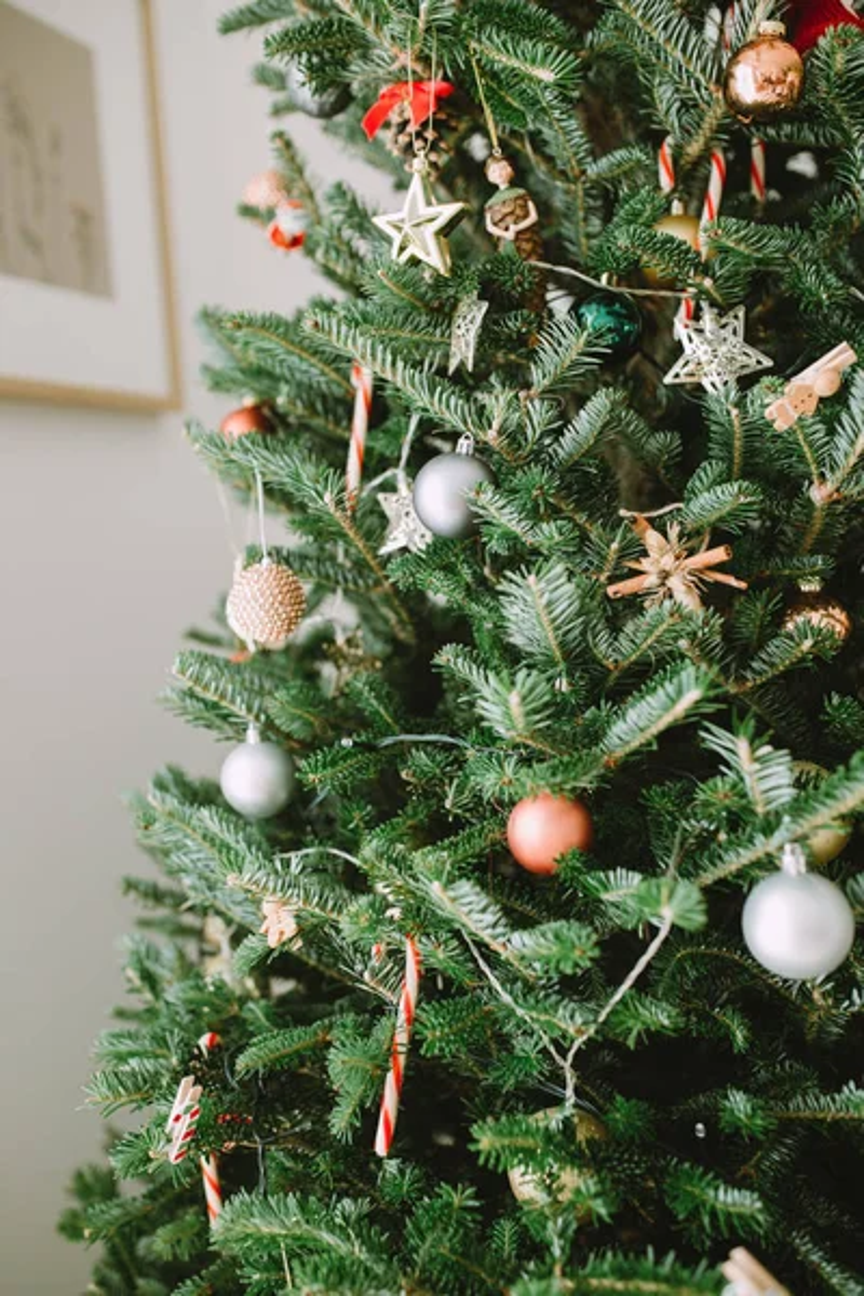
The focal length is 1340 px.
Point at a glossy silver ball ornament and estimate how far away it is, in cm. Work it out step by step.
Pixel: (798, 921)
Opposite edges: (785, 847), (813, 979)
Apparent span = sqrt((813 - 785)^2 + (979 - 847)^2) = 135 px
Real span: about 6.6 cm
Distance from the camera = focal length * real span / apparent span = 1340 * 6.6 / 135 = 65.5 cm
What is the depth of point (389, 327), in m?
0.825
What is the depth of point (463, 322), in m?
0.811
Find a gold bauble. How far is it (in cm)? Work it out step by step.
Pixel: (569, 1173)
Opposite edges: (528, 1204), (590, 1113)
Apparent span = sqrt((590 - 528)^2 + (1204 - 1113)^2) = 110 px
Real span: about 5.8 cm
Distance from the camera = focal length * real span / apparent span = 1340 * 5.8 / 110 = 70.7 cm
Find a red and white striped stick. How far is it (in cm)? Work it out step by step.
Pixel: (398, 1048)
Opposite edges: (383, 1154), (413, 938)
Apparent span = sqrt((413 - 383)^2 + (1154 - 938)^2) = 218 px
Real span: about 12.4 cm
Distance from the camera = focal length * real span / apparent span = 1340 * 12.4 / 218 = 76.2 cm
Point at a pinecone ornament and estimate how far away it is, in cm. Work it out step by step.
Pixel: (515, 223)
Opposite edges: (493, 154), (543, 309)
Apparent span = sqrt((543 - 493)^2 + (309 - 154)^2) = 163 px
Real span: about 10.2 cm
Distance from the camera = focal length * real span / apparent span = 1340 * 10.2 / 163 = 83.9 cm
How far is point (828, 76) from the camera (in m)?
0.767
